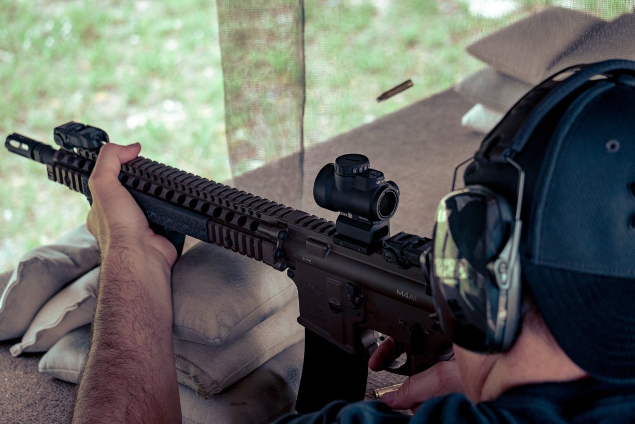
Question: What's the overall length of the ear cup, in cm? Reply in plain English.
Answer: End to end, the ear cup spans about 11.6 cm.

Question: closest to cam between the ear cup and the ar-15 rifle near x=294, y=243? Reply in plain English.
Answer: Comparing how far the ear cup and the ar-15 rifle near x=294, y=243 are from the camera, the nearer is the ear cup.

